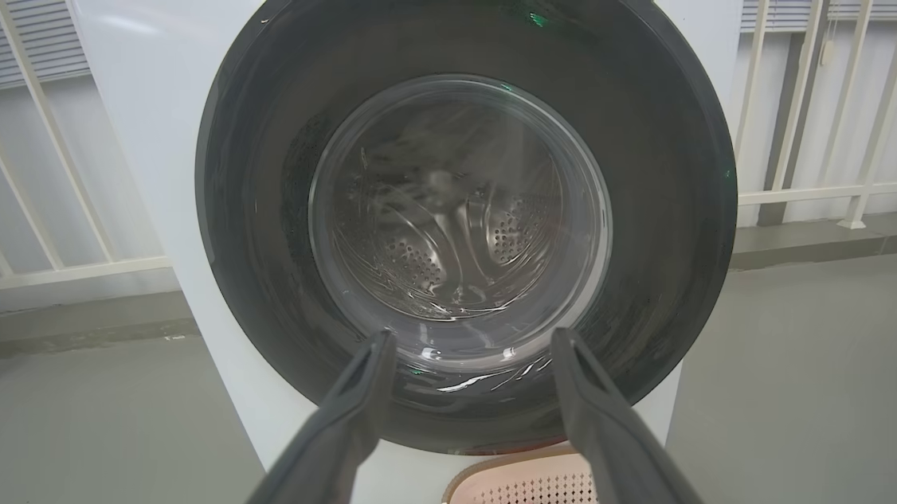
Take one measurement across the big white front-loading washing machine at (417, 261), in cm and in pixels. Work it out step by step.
Physical size ≈ 54.6 cm
Endpoints: (173, 261), (726, 261)
Size in the image = 726 - 173 = 553 px
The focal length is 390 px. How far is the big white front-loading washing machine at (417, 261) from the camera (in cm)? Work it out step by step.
Distance from the camera = focal length × physical size / size in the image = 390 × 54.6 / 553 = 38.5 cm
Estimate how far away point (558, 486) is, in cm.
54.7
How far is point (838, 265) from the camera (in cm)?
127.3
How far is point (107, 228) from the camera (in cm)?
115.6
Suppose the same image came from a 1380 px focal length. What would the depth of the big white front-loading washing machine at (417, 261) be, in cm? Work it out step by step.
Distance from the camera = focal length × physical size / size in the image = 1380 × 54.6 / 553 = 136.3 cm
